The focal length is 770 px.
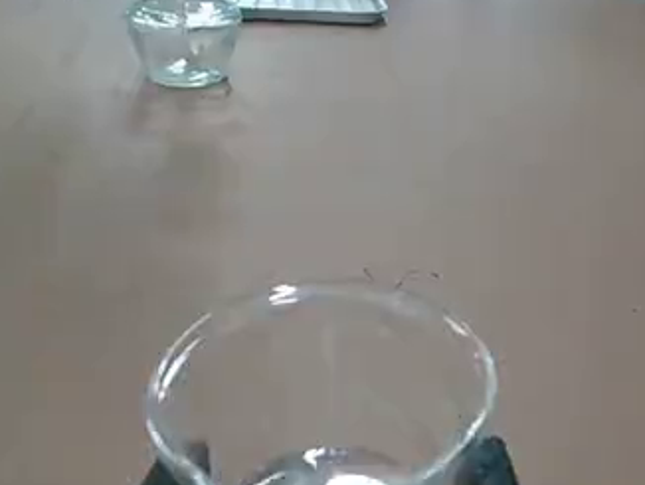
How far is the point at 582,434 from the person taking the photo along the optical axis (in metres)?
0.241

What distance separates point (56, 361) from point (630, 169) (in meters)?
0.326

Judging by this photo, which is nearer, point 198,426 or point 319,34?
point 198,426

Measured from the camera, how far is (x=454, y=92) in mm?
546

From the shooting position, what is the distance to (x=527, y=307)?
0.303m

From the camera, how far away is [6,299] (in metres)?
0.297

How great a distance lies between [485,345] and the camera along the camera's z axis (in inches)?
11.04

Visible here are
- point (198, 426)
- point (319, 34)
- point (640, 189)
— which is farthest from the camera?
point (319, 34)

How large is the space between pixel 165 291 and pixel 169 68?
25.5 centimetres

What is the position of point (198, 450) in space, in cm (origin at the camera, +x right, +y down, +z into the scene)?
(-2.8, 4.7, 18.0)

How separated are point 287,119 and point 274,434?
0.314 meters

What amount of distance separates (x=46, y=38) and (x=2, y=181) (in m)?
0.272

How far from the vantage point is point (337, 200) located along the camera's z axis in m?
0.381

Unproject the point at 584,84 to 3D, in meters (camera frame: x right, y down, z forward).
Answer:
(0.204, -0.123, 0.576)

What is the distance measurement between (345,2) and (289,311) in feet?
2.000

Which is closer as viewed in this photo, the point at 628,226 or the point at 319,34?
the point at 628,226

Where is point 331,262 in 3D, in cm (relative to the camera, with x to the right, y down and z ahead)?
(0.4, 0.8, 32.9)

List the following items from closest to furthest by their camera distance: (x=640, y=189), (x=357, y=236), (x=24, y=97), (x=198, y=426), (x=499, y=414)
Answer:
(x=198, y=426)
(x=499, y=414)
(x=357, y=236)
(x=640, y=189)
(x=24, y=97)

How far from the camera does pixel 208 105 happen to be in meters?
0.498

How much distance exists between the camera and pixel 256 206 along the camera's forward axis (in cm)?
37.2

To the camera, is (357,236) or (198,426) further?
(357,236)

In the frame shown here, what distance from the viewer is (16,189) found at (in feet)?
1.245

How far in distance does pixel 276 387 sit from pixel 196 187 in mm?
219
